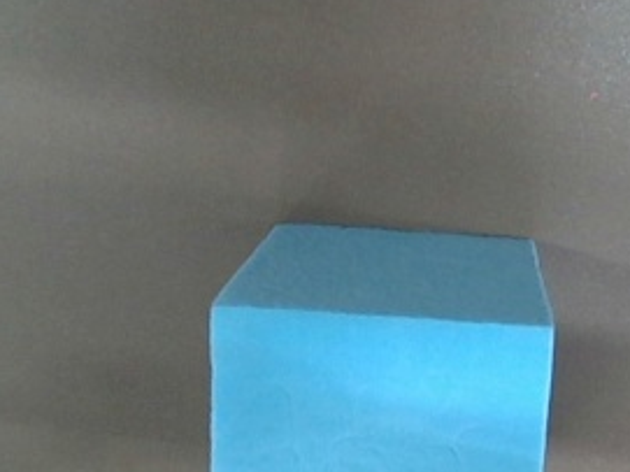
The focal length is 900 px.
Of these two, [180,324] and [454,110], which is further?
[180,324]

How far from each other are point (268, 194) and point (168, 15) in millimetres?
45

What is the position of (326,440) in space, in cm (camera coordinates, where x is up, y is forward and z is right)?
(-3.5, 15.6, 0.2)

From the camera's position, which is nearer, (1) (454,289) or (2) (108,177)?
(1) (454,289)

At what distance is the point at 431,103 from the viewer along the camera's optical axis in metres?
0.195

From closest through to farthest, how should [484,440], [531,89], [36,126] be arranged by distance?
[484,440] < [531,89] < [36,126]

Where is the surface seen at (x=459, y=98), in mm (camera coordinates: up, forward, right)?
(30, 193, 31)

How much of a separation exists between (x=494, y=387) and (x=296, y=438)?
0.035m

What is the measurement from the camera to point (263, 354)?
0.508 feet

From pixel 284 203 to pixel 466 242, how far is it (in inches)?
1.66

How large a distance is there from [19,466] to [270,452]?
0.103 metres

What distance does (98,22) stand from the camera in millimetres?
203

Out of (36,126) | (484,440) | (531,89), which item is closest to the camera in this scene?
(484,440)

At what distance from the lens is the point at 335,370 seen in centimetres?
15.3

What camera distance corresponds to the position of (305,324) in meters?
0.153

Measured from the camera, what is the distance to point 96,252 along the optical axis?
8.53 inches

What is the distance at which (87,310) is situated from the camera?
0.221m

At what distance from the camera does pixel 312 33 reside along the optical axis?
0.195 meters

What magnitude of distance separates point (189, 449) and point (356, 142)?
8.7 centimetres

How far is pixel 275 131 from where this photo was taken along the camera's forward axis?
20.2 cm

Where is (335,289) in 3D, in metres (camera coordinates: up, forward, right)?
(-0.010, 0.163, 0.004)

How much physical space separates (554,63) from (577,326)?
0.197ft

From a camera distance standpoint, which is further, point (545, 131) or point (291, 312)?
point (545, 131)
